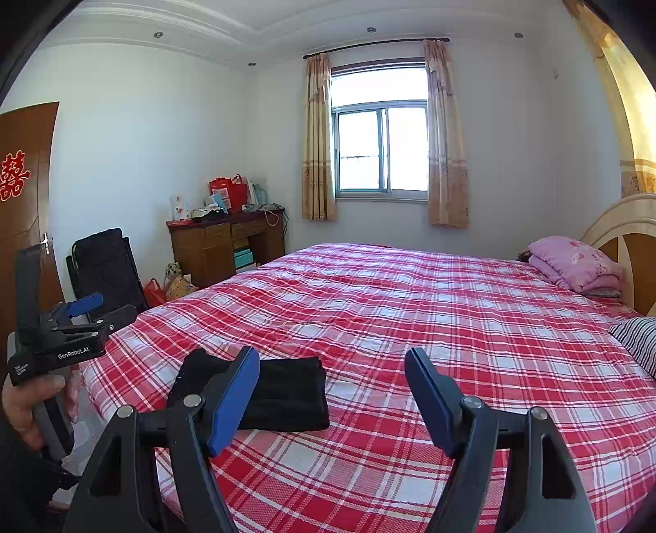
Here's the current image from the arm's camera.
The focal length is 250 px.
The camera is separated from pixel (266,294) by 0.84 m.
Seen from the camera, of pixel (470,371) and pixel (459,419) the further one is pixel (470,371).
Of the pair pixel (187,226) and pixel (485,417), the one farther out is pixel (187,226).
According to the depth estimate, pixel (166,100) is 1.63 m from the camera.
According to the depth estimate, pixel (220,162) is 2.43 m from the camera.
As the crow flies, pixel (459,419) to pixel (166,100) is 2.98 m.
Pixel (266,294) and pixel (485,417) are 0.81 m apart.
